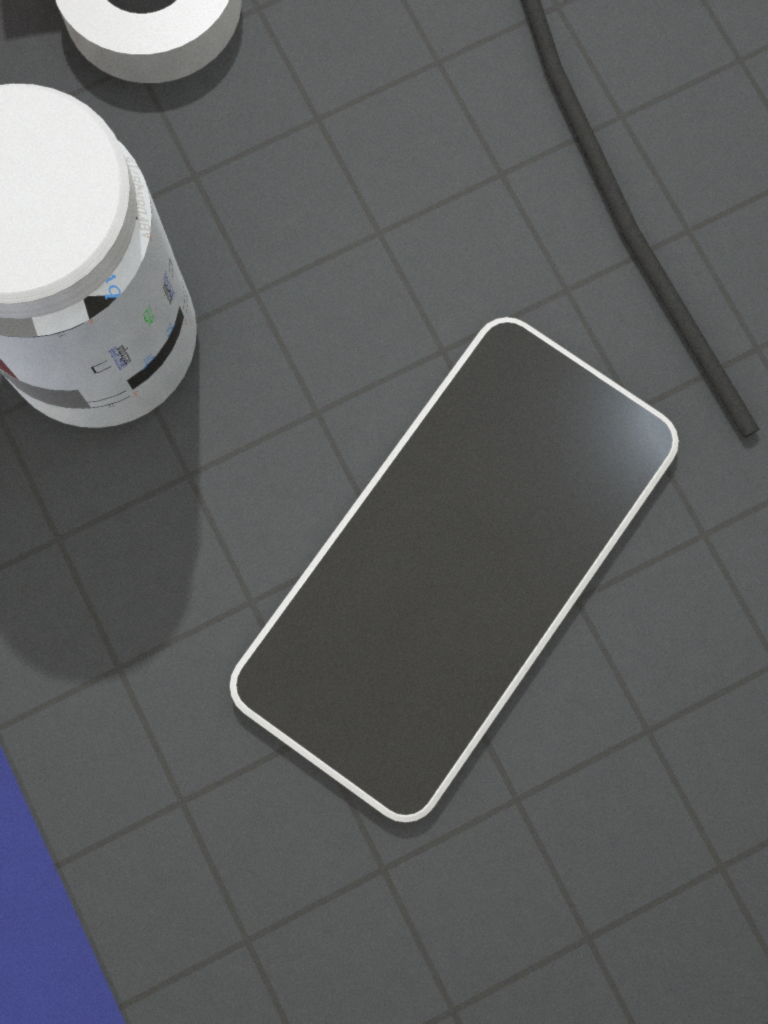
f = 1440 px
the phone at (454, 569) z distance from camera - 0.44 meters.
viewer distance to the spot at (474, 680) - 0.43 meters.
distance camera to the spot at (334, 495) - 0.45 meters.
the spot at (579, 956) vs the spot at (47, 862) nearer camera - The spot at (579, 956).
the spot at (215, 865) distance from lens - 0.43 meters.
